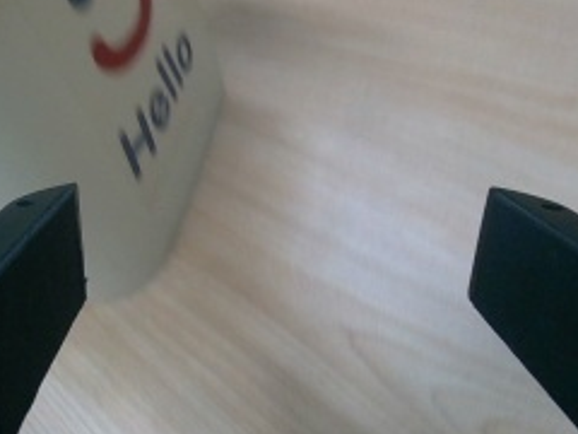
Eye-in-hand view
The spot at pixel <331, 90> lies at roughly 25.1 centimeters from the camera.
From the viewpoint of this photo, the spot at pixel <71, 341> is 19.8 centimeters away.
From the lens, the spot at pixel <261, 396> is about 17.4 centimeters away.
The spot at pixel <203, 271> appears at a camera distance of 20.6 centimeters.
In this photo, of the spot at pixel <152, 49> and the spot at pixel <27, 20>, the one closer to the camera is the spot at pixel <27, 20>.
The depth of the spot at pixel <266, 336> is 18.6 centimeters.
